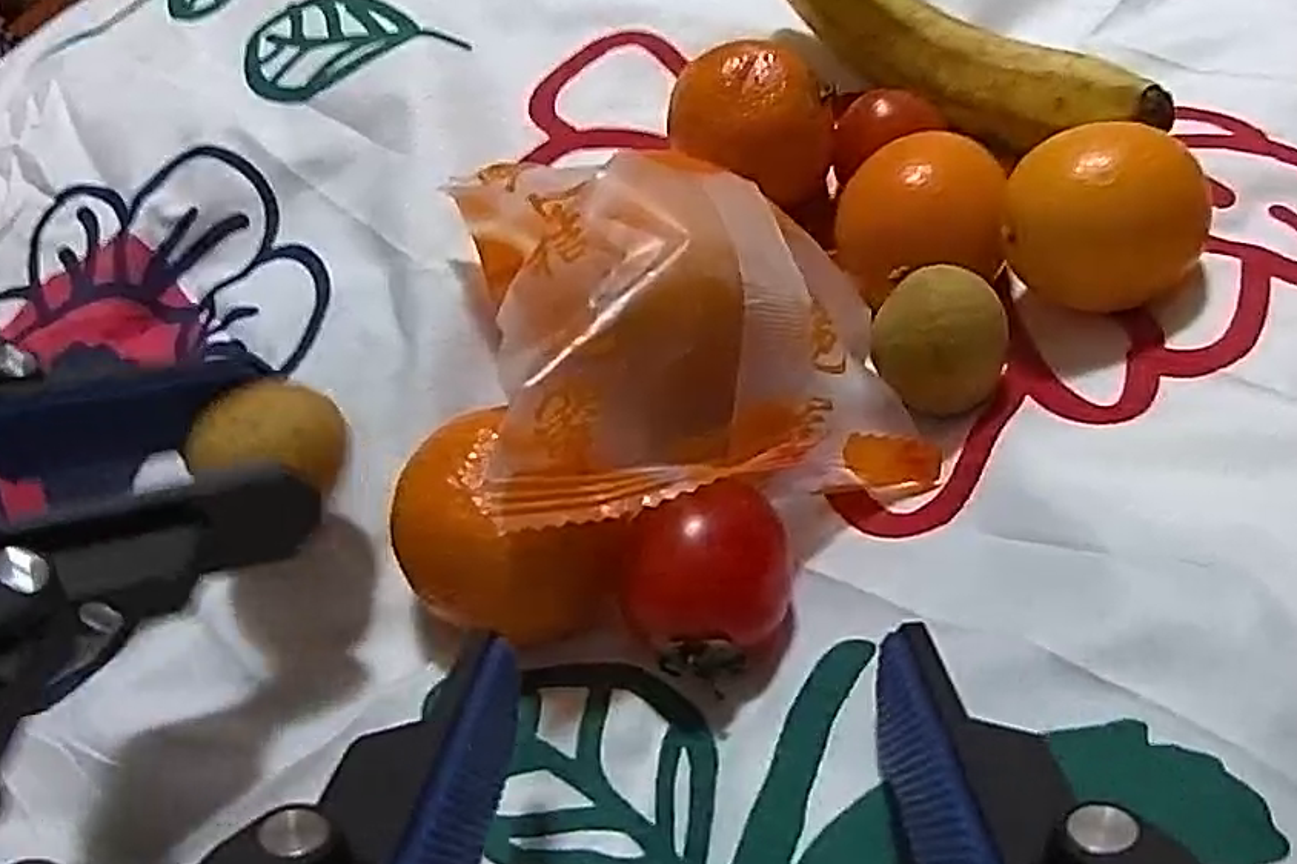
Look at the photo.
- How wide is the red tomato at pixel (709, 555), so I know how far to open the claw? Report lengths in mm.
- The estimated width of the red tomato at pixel (709, 555) is 27 mm.
- what's the real distance the red tomato at pixel (709, 555) to the banana at pixel (1008, 89)
Report lengths in mm.
- Measured point to point, the red tomato at pixel (709, 555) and the banana at pixel (1008, 89) are 137 mm apart.
